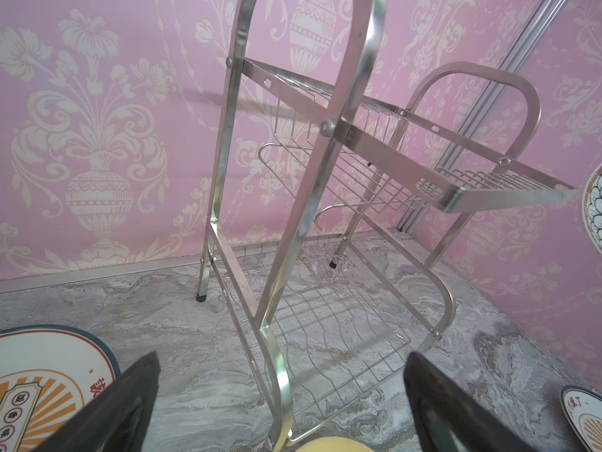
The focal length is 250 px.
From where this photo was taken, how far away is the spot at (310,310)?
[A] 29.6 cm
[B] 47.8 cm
B
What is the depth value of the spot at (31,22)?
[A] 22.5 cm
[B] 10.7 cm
A
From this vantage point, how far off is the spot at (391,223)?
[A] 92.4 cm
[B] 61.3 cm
A
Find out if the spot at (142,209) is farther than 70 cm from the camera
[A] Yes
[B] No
B
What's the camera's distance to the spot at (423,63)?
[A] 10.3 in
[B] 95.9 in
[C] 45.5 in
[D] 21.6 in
D
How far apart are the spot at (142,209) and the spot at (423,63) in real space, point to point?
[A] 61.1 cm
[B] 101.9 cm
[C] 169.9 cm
A
